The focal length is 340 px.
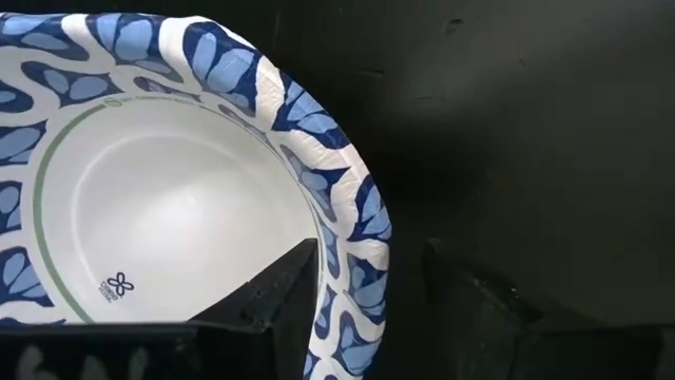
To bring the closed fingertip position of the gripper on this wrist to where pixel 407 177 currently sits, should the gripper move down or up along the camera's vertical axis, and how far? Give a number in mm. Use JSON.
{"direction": "up", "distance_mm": 26}

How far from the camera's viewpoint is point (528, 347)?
0.055 metres

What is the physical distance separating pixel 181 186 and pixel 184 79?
6.0 centimetres

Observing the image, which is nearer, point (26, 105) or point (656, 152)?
point (26, 105)

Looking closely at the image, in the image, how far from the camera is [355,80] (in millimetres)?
146

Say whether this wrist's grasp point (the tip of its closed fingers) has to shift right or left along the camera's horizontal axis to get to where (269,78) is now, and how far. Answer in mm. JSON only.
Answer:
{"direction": "left", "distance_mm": 31}

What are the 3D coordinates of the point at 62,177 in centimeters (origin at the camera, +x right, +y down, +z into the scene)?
(-12.9, -0.7, 15.6)

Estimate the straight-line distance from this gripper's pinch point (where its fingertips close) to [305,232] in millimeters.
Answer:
50

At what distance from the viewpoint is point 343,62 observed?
0.473ft

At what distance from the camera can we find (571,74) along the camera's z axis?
0.143 metres

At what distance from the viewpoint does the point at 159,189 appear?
160 millimetres

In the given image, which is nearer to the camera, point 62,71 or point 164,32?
point 164,32

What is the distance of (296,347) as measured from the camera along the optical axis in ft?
0.249

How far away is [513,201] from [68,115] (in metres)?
0.200

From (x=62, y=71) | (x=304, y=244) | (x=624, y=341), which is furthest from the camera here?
(x=62, y=71)

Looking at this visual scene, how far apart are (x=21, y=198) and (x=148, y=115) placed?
7.0cm

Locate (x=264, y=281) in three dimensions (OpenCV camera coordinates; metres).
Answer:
(-0.017, 0.019, 0.075)

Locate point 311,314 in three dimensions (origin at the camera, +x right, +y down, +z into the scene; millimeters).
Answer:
(-8, 32, 91)

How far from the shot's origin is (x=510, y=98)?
14.7 cm

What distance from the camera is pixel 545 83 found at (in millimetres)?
144

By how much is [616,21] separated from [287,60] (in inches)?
5.29

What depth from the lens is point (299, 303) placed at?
76mm

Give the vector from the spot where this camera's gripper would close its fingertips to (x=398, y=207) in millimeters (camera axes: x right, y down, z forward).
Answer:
(18, -12, 55)

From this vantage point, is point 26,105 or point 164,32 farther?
point 26,105

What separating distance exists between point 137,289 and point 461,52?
19.0 cm

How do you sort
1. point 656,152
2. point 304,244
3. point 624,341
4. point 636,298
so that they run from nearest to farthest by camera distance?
point 624,341 < point 304,244 < point 656,152 < point 636,298

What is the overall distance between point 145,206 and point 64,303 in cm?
6.1
